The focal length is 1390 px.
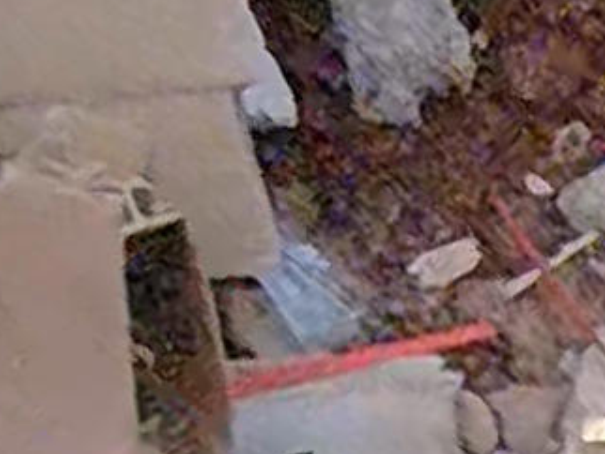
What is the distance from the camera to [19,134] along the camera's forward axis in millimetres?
679

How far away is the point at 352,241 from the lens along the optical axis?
0.804 meters

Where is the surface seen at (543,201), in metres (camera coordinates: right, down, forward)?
(0.140, -0.015, 0.804)

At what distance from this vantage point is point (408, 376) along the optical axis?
29.86 inches

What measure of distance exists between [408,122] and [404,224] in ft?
0.198

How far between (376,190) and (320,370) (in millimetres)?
125

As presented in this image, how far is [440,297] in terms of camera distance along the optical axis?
795 millimetres

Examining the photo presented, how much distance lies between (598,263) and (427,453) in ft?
0.496

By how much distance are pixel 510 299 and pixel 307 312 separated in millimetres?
117

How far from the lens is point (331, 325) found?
79.1 centimetres

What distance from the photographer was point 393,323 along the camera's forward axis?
790mm

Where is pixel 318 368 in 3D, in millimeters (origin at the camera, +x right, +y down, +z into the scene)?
(9, 76, 744)

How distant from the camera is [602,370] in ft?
2.525

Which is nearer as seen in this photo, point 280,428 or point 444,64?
point 280,428

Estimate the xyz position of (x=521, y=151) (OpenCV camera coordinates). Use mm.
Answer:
(128, -45, 810)

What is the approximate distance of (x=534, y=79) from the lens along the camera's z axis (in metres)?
0.812

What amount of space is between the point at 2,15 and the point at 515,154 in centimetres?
30.9

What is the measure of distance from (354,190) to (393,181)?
0.93 inches

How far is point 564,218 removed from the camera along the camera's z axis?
802mm

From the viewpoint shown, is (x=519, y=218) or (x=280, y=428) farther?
(x=519, y=218)
